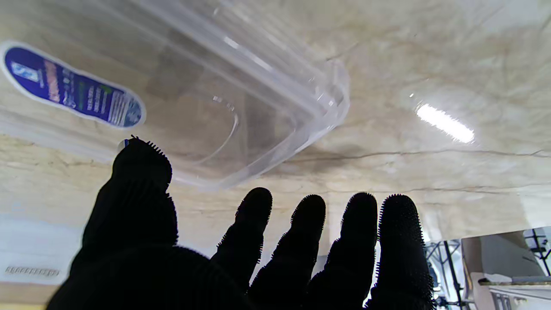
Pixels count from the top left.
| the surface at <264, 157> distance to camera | 17.0 centimeters |
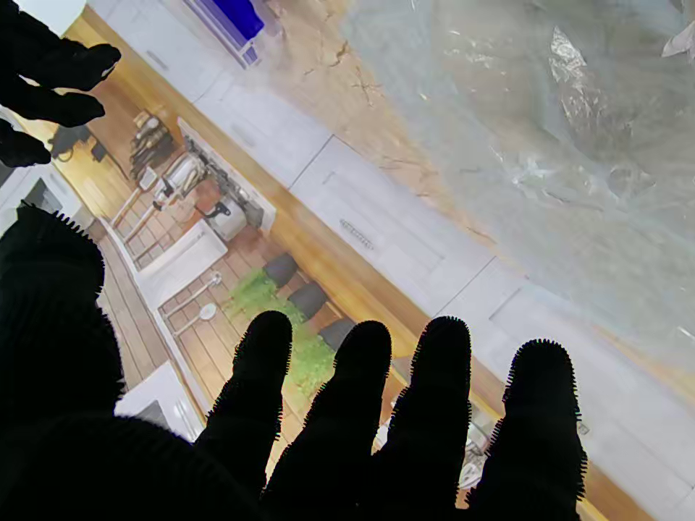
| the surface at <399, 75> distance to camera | 37.2 centimeters |
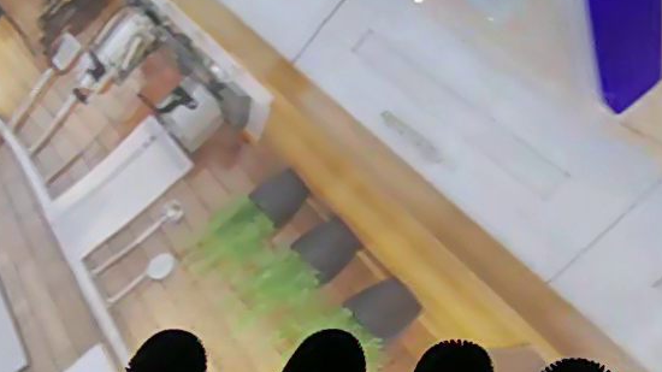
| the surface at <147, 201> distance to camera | 71.7 centimeters |
